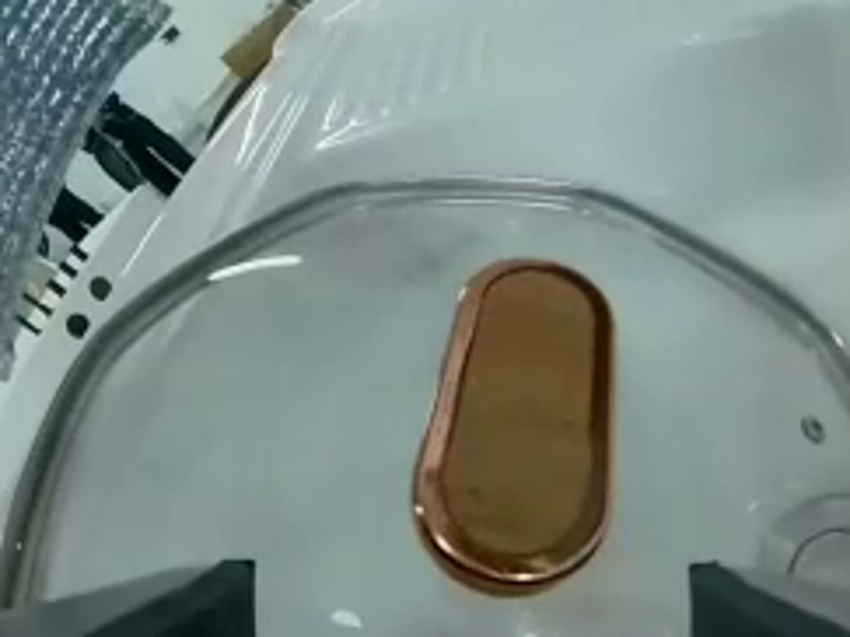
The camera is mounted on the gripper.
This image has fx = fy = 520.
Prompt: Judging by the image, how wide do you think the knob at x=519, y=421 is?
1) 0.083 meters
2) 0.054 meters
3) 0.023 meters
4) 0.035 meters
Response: 4)

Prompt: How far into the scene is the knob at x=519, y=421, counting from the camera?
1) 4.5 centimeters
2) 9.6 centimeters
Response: 2)

